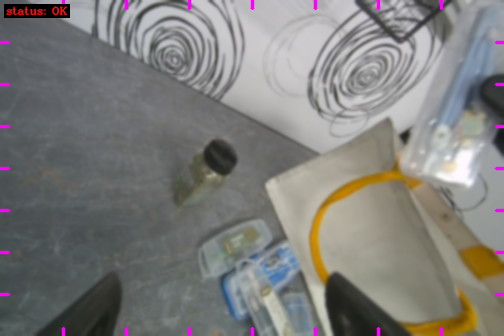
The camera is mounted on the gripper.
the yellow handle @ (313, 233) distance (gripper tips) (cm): 30.5
